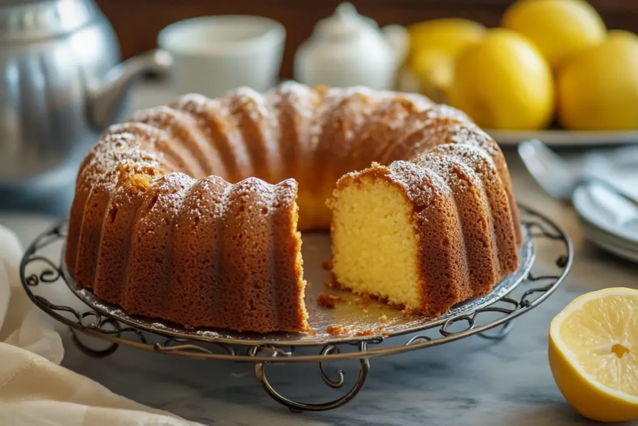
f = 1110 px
how long is the thing, the white ceramic cup
3.8 inches
how long is the thing, the decorative metal cake stand
10.4 inches
how long is the thing, the bundt cake at (247, 219)
9.2 inches
From the camera, how far is the bundt cake at (247, 219)?
21.7 inches
how wide would u say the yellow lemon at (504, 83) is
2.7 inches
Of the yellow lemon at (504, 83) and the decorative metal cake stand, which has the smaller depth?
the decorative metal cake stand
